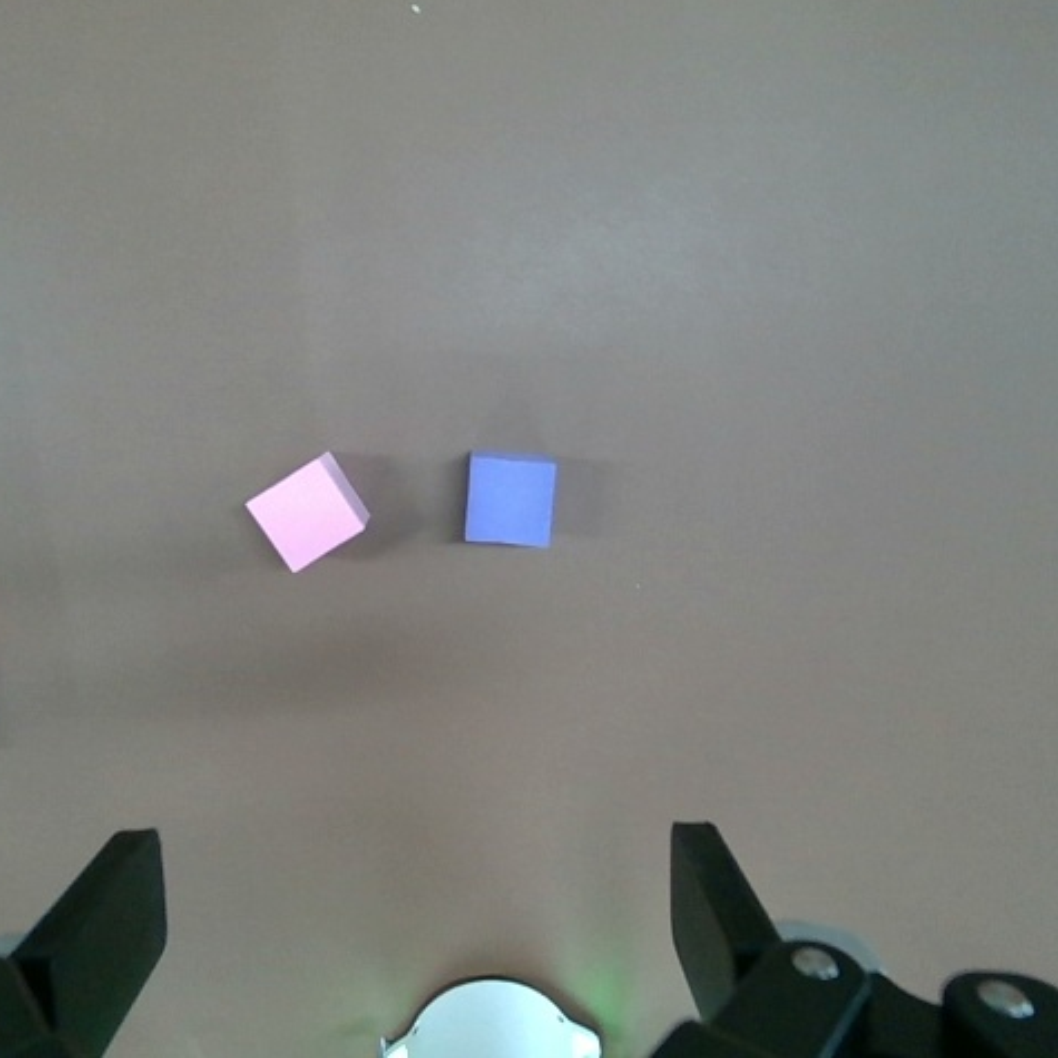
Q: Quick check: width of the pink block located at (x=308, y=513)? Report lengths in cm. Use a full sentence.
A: The true width of the pink block located at (x=308, y=513) is 6.7 cm.
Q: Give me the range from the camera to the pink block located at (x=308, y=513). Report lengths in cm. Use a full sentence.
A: The pink block located at (x=308, y=513) appears at a camera distance of 60.3 cm.
